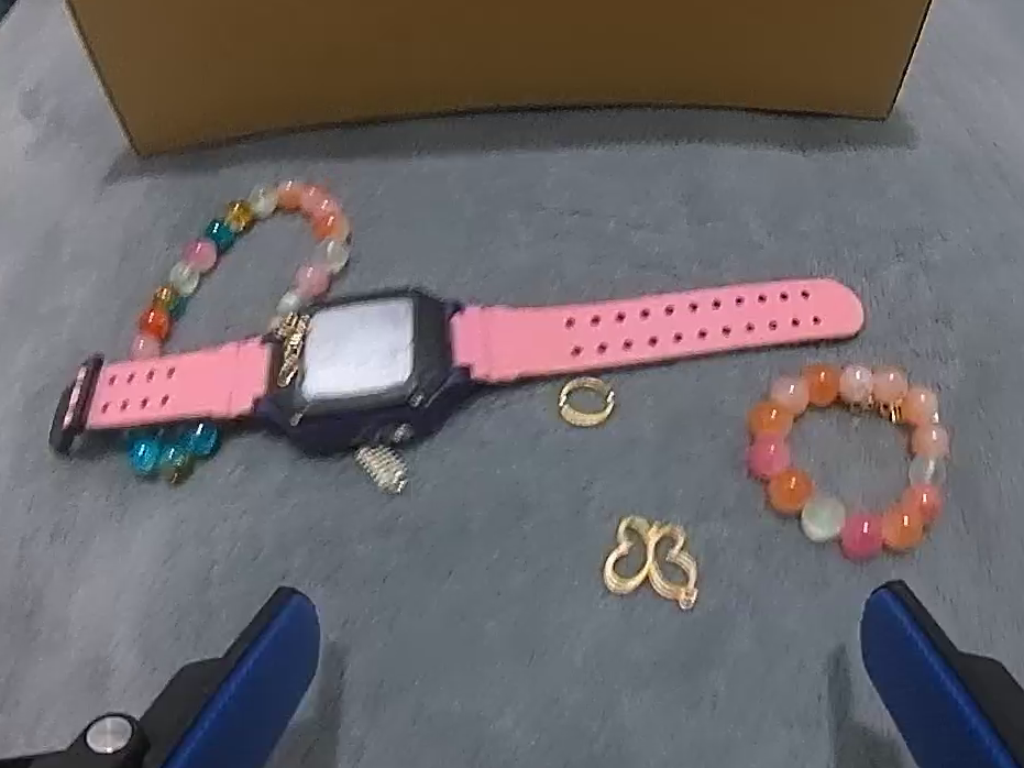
(1) in the frame, does the gold butterfly pendant sit left or right of the pink watch?
Solution: right
(2) Quick one: in the image, is the gold butterfly pendant down or up from the pink watch?
Solution: down
(3) Is the gold butterfly pendant less than 2 inches in width?
Solution: Yes
